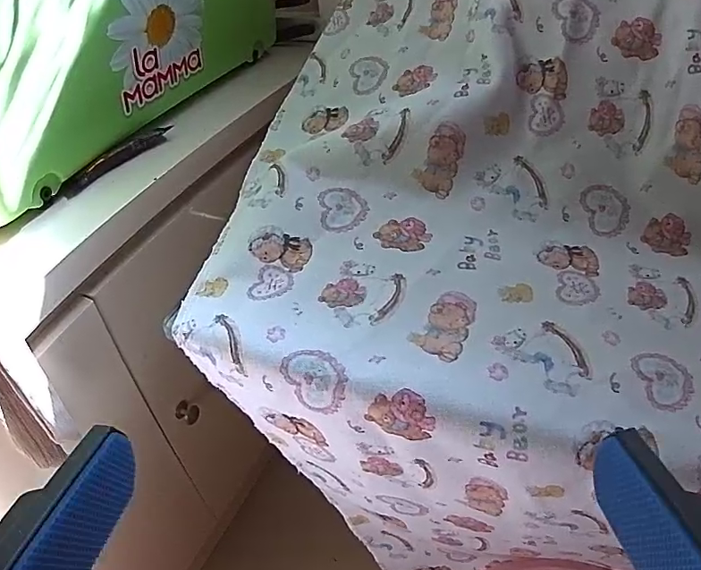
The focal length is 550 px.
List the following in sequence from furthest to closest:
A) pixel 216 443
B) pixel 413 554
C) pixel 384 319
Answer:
1. pixel 216 443
2. pixel 413 554
3. pixel 384 319

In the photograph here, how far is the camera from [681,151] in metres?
0.289

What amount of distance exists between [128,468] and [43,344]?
0.259 m

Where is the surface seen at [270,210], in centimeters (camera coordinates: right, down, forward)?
(-4.9, -4.5, 33.4)

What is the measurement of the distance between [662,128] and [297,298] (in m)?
0.247

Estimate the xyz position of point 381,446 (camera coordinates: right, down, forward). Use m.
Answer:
(0.015, 0.081, 0.267)

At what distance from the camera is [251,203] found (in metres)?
0.342

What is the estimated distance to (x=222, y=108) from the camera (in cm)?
45.6

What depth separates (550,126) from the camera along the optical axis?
0.331 m

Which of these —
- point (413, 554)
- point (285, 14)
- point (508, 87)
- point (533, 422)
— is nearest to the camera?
point (533, 422)

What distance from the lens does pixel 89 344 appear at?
34.3cm

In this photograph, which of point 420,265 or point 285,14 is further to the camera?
point 285,14

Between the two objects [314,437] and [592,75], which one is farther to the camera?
[592,75]

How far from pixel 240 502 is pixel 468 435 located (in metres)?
0.477

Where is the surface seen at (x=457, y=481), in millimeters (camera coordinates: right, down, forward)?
(54, 101, 266)

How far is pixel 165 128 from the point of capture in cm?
41.3

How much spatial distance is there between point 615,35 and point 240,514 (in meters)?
0.630

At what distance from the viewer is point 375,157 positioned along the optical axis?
34.9 cm

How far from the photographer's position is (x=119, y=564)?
1.354 feet

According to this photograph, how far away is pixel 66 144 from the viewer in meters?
0.344

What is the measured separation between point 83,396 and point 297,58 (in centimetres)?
39.8

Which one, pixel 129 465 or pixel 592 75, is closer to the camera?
pixel 129 465

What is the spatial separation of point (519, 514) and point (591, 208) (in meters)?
0.189
